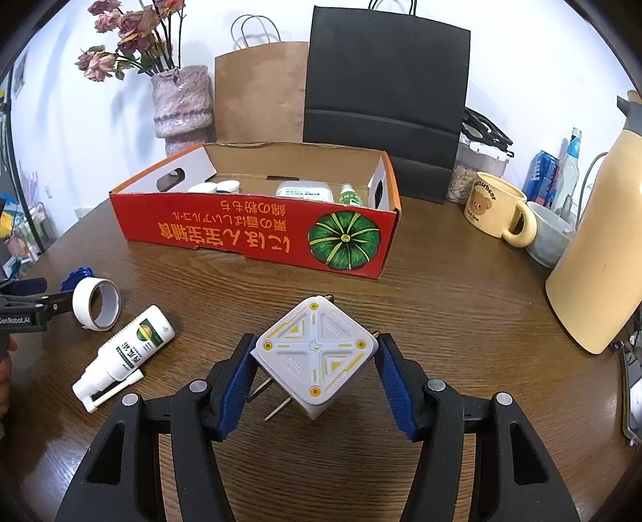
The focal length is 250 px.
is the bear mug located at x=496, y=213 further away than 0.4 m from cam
Nope.
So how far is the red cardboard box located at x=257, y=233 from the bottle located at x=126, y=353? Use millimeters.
Around 144 mm, point to point.
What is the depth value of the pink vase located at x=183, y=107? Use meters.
Its depth is about 0.338 m.
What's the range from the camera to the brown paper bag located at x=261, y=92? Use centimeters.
35.1 cm from the camera.
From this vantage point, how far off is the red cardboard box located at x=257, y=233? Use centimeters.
Estimated at 20.8 cm.
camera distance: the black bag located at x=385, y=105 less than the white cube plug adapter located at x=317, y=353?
Nope.
